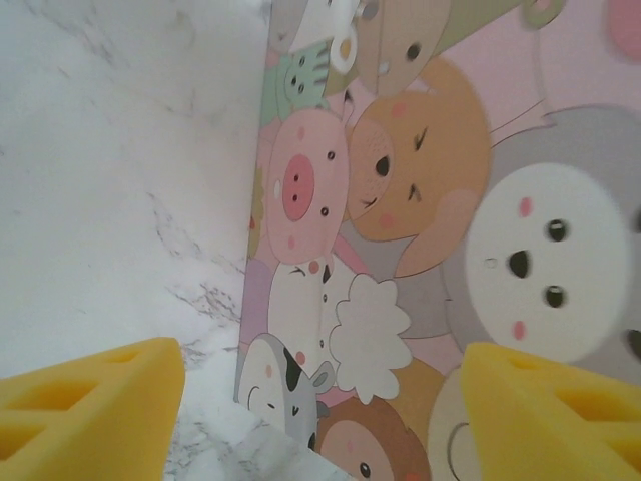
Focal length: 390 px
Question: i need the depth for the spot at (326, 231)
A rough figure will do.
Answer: 16 cm

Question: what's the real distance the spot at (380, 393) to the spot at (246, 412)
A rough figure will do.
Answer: 10 cm

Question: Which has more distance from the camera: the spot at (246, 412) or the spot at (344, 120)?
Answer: the spot at (246, 412)

